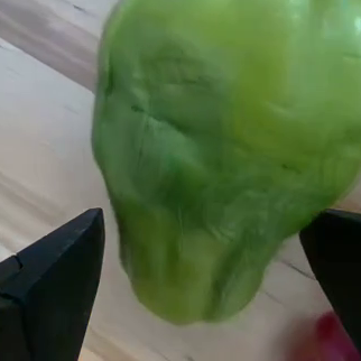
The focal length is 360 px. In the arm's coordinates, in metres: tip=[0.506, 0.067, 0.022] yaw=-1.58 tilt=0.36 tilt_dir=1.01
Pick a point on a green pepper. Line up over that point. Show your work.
Green pepper: pixel (236, 126)
Spot straight below the gripper: (206, 221)
Offset right in the picture ~ 0.012 m
Offset up in the picture ~ 0.031 m
Picture right, in the arm's axes = (cos(yaw), sin(yaw)) = (cos(-1.58), sin(-1.58)) = (-0.009, -1.000)
Picture up, in the arm's axes = (-sin(yaw), cos(yaw)) = (1.000, -0.009)
Move = offset right * picture right + offset up * picture up = 0.012 * (-0.009, -1.000) + 0.031 * (1.000, -0.009) = (0.031, -0.012) m
Goal = tip + move = (0.506, 0.067) + (0.031, -0.012) = (0.537, 0.055) m
Distance to move = sqrt(0.031**2 + (-0.012)**2) = 0.033 m
Lined up to begin with (within 0.02 m)? 0.033 >= 0.02, so no
